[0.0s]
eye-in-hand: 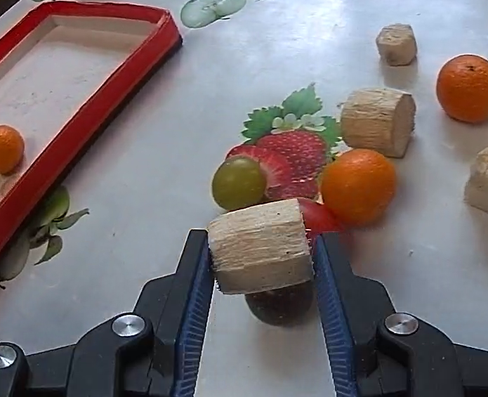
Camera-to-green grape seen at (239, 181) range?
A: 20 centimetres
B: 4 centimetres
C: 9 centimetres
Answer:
A
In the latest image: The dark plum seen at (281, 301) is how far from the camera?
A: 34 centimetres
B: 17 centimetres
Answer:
B
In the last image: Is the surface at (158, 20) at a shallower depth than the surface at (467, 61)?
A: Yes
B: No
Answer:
B
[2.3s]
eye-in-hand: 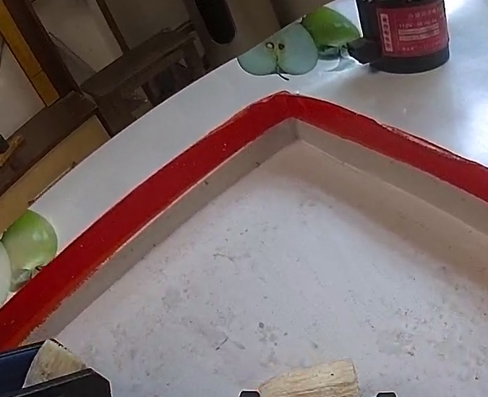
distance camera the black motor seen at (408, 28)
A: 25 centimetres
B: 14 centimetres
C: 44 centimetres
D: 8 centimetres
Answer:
A
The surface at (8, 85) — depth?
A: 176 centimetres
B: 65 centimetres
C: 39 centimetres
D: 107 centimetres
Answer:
A
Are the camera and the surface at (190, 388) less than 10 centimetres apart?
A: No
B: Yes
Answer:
A
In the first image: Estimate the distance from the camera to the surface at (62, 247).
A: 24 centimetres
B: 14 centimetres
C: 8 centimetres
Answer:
A
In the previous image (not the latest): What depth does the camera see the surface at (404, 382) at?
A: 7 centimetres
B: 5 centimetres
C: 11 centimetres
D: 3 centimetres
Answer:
A
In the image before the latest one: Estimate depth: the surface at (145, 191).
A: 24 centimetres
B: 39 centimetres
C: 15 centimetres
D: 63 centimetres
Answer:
A
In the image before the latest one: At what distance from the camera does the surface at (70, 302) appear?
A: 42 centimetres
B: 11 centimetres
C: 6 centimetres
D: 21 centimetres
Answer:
D
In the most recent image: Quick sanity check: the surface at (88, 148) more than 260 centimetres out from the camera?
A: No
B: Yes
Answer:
A
